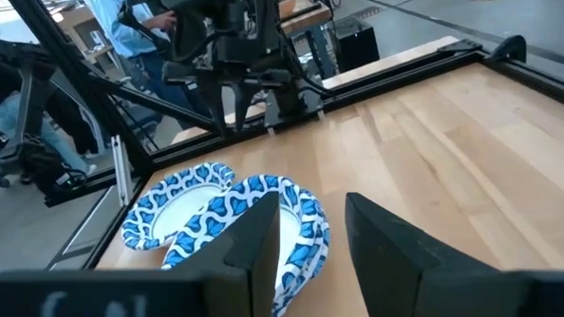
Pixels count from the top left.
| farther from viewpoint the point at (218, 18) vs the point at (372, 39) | the point at (372, 39) |
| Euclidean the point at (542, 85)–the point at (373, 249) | 508 mm |
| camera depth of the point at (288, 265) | 249 mm |
